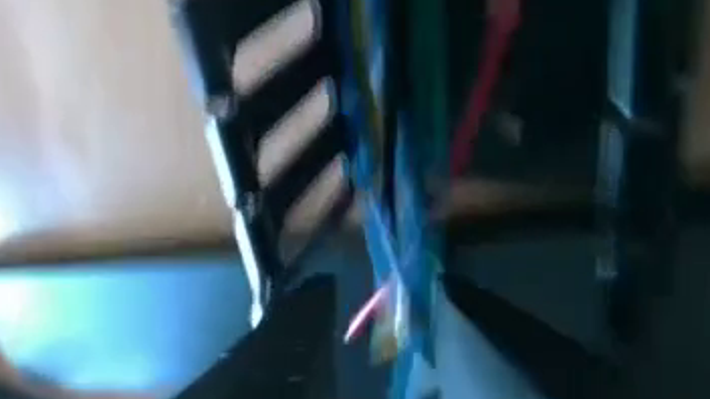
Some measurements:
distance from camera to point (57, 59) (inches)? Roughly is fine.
roughly 6 inches
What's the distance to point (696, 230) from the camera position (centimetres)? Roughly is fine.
roughly 11 centimetres
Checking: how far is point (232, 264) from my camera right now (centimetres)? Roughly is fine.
roughly 17 centimetres
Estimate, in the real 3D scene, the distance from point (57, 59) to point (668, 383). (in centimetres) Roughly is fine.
roughly 15 centimetres
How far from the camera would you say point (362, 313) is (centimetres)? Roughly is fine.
roughly 15 centimetres
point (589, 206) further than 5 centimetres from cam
yes
